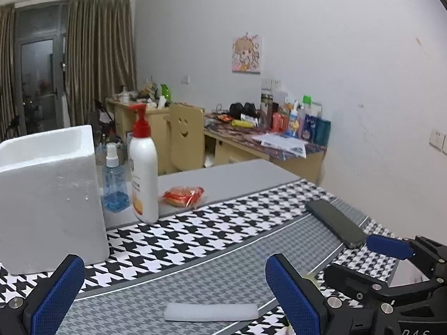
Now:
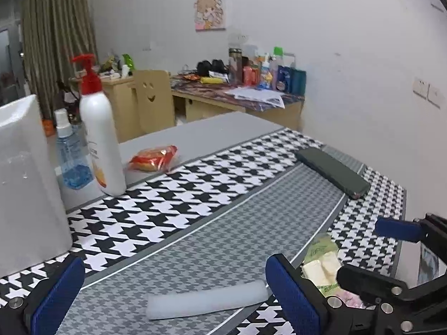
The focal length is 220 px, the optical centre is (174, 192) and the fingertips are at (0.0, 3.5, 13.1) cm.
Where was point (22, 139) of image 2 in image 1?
[89, 169]
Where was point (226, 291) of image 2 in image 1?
[226, 307]
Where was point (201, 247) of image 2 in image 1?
[213, 273]
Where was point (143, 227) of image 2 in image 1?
[169, 252]
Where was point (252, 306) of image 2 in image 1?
[245, 321]
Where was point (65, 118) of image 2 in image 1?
[114, 151]
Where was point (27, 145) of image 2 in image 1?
[92, 175]
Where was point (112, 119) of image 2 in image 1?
[156, 161]
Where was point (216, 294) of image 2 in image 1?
[218, 308]
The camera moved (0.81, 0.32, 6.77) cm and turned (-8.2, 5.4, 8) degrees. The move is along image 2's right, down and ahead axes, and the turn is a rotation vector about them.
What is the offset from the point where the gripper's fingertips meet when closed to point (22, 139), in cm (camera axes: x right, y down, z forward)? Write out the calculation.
Match in image 1: (89, 169)
Lens distortion: too large to triangulate
Estimated depth: about 14.5 cm
Right of the camera: about -12.5 cm
Down from the camera: about -4.4 cm
From the fingertips = (right, down, depth) - fingertips = (-12.5, -4.4, 14.5) - (0.0, 3.5, 13.1) = (-12.5, -7.9, 1.4) cm
Between the fingers? no
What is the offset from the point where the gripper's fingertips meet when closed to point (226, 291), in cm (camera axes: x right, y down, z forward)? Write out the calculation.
Match in image 1: (226, 307)
Lens distortion: too large to triangulate
Estimated depth: about 17.5 cm
Right of the camera: about 4.5 cm
Down from the camera: about 8.8 cm
From the fingertips = (right, down, depth) - fingertips = (4.5, 8.8, 17.5) - (0.0, 3.5, 13.1) = (4.5, 5.3, 4.4) cm
Between the fingers? no
